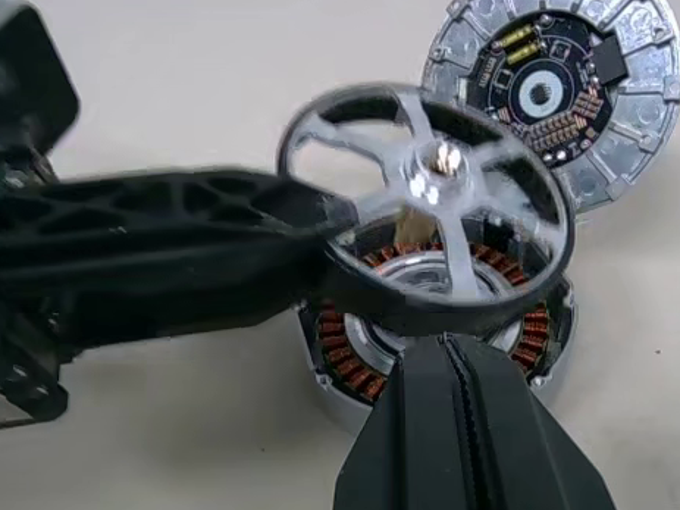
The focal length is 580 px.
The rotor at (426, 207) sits five inches from the camera.
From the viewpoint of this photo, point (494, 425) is three inches away.
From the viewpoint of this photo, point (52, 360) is five inches away.
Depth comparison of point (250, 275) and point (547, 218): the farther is point (547, 218).
